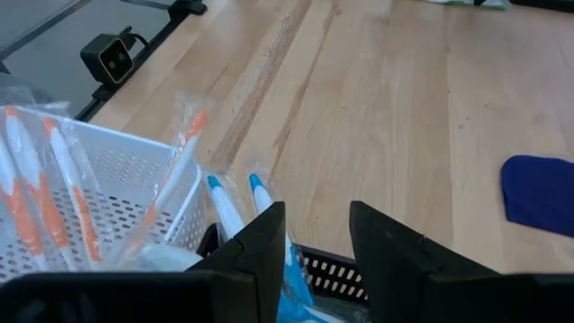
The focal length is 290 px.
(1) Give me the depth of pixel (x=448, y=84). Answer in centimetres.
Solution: Its depth is about 40.4 cm.
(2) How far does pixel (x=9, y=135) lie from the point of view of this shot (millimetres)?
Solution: About 222 mm from the camera.
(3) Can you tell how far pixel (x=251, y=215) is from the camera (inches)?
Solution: Estimated at 11.0 in.
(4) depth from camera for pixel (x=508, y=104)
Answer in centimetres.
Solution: I'd estimate 38.5 cm.
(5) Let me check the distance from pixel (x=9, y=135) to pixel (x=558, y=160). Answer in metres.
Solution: Estimated: 0.541 m.
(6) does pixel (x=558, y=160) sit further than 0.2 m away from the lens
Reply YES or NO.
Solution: YES
